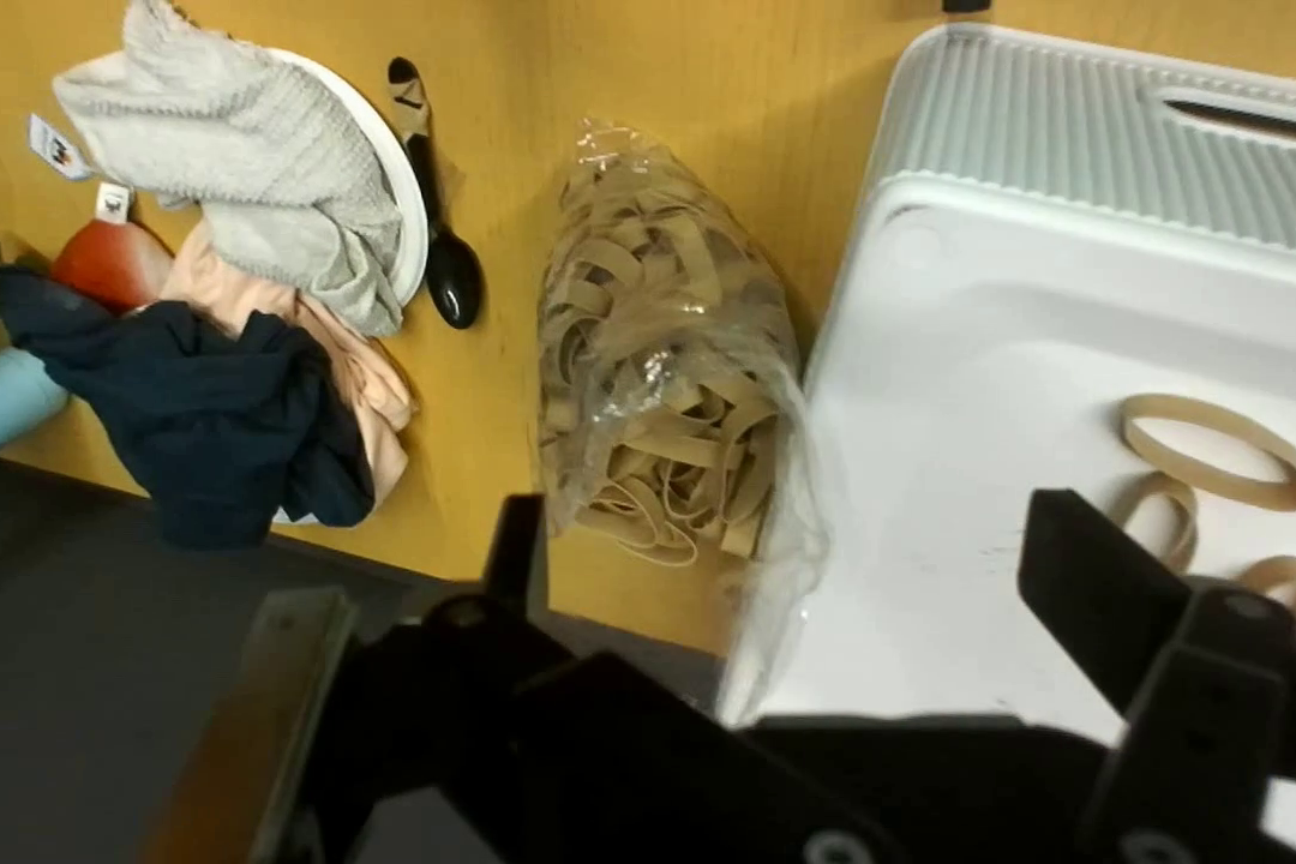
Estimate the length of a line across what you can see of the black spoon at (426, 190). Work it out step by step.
Real size: about 14.5 cm
Edges: (389, 73), (469, 324)
Size in the image = sqrt((469 - 389)^2 + (324 - 73)^2) = 263 px
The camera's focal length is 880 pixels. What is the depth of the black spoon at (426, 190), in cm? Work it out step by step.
Depth = focal length * real size / size in the image = 880 * 14.5 / 263 = 48.5 cm
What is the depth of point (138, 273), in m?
0.599
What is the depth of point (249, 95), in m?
0.462
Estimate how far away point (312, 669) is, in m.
0.098
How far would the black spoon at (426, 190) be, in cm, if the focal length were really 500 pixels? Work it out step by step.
Depth = focal length * real size / size in the image = 500 * 14.5 / 263 = 27.6 cm
